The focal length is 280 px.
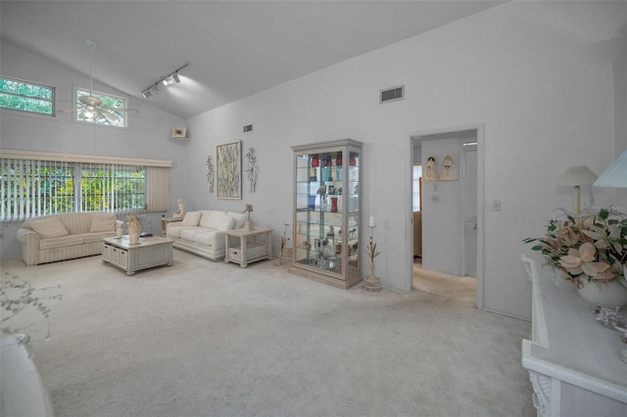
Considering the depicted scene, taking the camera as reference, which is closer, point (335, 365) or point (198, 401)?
point (198, 401)

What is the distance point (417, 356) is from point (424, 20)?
366 centimetres

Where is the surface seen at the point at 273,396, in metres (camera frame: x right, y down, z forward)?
(-0.26, 1.26, 1.88)

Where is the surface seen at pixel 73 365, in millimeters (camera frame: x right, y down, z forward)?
(-1868, 1227, 2205)

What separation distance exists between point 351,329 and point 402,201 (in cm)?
187

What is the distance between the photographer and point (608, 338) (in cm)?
108

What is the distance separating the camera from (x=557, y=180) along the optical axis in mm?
2820

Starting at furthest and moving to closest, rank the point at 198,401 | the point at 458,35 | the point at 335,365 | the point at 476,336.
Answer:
the point at 458,35
the point at 476,336
the point at 335,365
the point at 198,401

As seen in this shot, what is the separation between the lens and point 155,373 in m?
2.12

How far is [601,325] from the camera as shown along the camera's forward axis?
1.17 metres

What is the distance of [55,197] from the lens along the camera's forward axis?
6.09 metres

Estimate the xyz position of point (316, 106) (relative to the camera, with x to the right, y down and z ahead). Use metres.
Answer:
(0.06, -1.73, 4.78)

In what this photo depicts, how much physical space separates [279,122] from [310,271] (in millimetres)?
2871

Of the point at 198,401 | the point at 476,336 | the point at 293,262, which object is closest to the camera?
the point at 198,401

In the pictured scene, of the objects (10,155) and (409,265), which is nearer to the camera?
(409,265)

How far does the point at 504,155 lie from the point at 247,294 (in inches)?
136

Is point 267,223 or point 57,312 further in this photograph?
point 267,223

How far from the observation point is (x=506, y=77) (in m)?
3.05

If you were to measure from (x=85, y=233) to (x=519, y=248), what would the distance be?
7518 millimetres

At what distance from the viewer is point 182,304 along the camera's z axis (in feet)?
11.0

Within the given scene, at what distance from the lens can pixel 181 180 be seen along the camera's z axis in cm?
801

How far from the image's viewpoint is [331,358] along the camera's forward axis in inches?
90.3

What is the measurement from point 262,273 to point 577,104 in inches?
173
